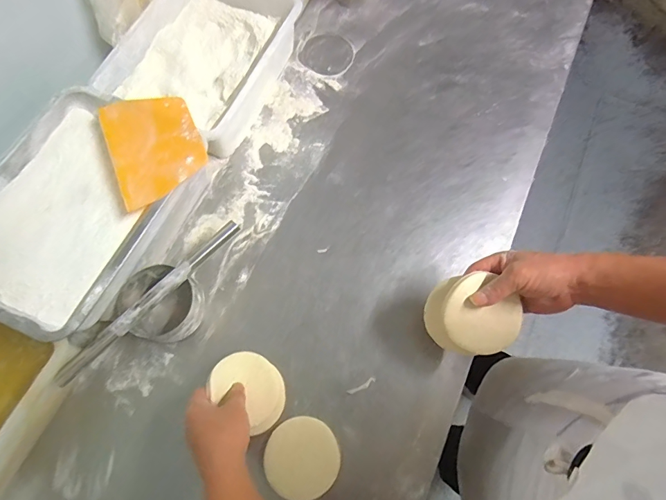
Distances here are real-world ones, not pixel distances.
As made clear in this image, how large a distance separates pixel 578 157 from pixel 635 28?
703 mm

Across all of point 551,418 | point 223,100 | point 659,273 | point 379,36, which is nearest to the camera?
point 659,273

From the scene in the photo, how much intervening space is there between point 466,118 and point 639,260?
1.354 feet

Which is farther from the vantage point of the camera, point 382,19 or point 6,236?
point 382,19

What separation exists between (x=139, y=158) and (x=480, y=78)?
0.64 meters

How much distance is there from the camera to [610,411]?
1.418ft

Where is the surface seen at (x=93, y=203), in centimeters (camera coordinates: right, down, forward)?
(-35.9, -6.9, 58.9)

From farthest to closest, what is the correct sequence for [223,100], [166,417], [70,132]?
[223,100], [70,132], [166,417]

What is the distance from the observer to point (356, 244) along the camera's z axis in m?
0.67

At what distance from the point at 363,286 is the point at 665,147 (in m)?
1.83

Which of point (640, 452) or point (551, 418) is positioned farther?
point (551, 418)

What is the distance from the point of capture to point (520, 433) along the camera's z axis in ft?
1.88

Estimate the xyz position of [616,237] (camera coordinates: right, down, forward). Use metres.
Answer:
(1.132, -0.051, 1.571)

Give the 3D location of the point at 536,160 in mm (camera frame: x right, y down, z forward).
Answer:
(365, -161, 706)

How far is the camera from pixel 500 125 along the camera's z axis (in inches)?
29.05

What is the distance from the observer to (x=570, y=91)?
1717 millimetres

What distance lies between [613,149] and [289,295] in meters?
1.73

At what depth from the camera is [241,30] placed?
768 millimetres

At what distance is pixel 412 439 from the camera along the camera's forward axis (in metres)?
0.57

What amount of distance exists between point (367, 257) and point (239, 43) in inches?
19.29

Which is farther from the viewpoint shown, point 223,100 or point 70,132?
point 223,100

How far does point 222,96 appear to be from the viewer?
0.72m

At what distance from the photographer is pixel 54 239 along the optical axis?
566mm
